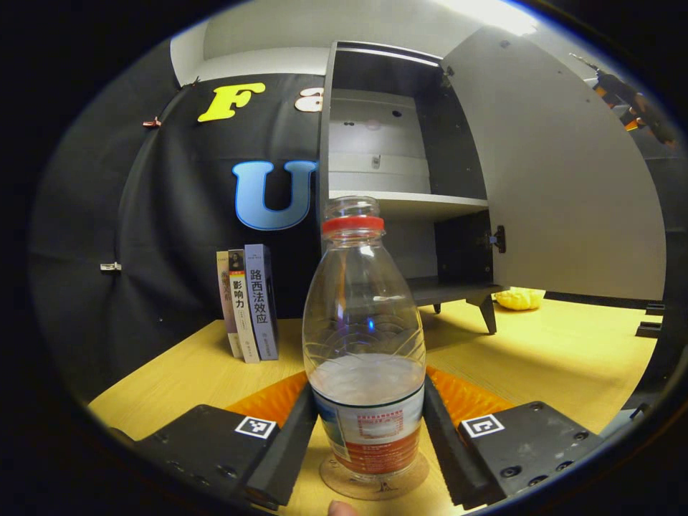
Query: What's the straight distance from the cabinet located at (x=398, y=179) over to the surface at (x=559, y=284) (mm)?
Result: 565 mm
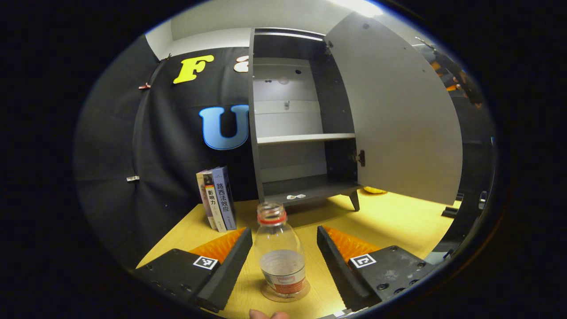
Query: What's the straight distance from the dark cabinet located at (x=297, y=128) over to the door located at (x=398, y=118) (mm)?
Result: 485 mm
